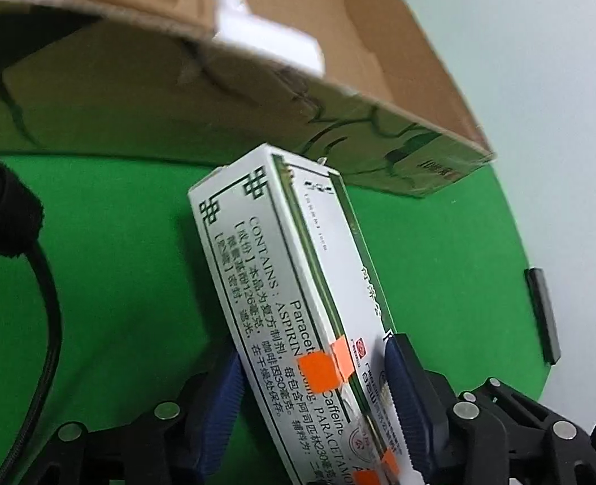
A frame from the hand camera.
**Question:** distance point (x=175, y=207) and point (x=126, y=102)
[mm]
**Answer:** 55 mm

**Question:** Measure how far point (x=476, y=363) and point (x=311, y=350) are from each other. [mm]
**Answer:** 258 mm

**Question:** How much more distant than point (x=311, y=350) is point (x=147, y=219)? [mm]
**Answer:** 30 mm

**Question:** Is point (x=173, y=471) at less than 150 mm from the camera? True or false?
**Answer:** True

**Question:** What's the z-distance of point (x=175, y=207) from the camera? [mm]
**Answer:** 150 mm

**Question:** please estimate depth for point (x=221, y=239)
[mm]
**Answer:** 121 mm

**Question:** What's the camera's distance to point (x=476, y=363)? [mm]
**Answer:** 288 mm

